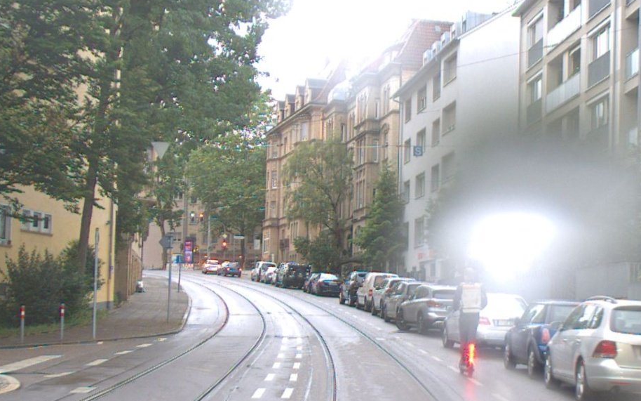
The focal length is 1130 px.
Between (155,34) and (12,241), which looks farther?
(155,34)

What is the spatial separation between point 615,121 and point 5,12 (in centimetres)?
2315

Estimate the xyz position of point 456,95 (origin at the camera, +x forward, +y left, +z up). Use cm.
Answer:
(6698, -809, 590)

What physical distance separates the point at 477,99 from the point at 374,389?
5066cm

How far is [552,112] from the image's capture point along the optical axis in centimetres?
5273

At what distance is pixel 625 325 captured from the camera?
15.1 m

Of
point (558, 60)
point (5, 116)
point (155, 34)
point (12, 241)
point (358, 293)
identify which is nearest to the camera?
point (5, 116)

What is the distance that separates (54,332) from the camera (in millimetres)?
34237

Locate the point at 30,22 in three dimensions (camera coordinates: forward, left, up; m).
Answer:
(34.33, 8.41, 4.93)

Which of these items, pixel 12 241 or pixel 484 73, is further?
pixel 484 73

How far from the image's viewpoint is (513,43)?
66.9 m

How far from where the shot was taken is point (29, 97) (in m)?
34.3

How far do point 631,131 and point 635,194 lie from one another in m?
8.37

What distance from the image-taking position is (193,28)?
140ft

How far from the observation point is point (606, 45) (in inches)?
1812

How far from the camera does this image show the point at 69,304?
1472 inches

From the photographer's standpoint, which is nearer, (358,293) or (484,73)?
(358,293)

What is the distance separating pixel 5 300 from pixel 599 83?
81.7 feet

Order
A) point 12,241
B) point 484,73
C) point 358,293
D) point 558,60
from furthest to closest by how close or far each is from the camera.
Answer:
point 484,73, point 358,293, point 558,60, point 12,241

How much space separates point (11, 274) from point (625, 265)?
18642 millimetres

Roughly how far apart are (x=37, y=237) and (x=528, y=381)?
26554mm

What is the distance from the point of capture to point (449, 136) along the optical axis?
6823 centimetres

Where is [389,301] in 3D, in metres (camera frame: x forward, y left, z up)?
(45.13, -2.77, -3.85)
